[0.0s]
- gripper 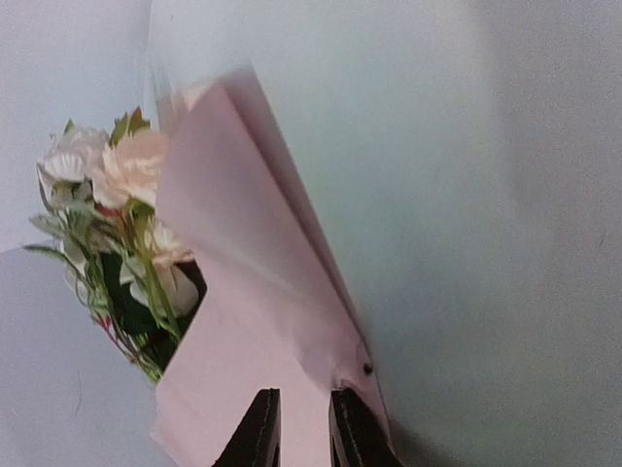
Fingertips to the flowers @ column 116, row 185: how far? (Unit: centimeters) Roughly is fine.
14
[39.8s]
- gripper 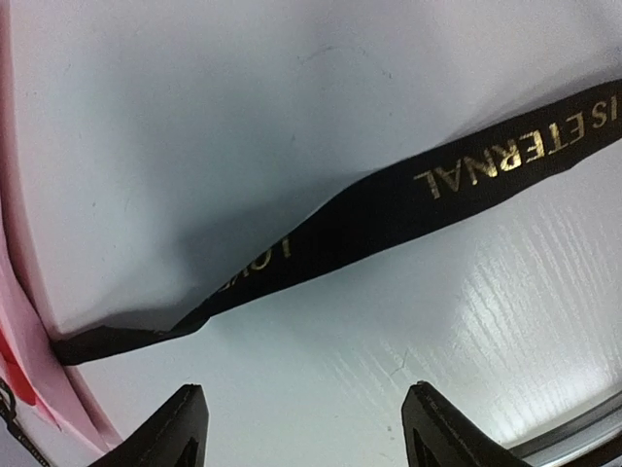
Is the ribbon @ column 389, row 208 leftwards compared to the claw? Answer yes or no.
no
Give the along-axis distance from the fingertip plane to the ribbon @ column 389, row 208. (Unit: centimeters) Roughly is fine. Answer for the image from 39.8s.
4
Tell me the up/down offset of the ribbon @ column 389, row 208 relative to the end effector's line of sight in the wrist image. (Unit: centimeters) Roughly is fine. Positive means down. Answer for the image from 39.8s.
-5
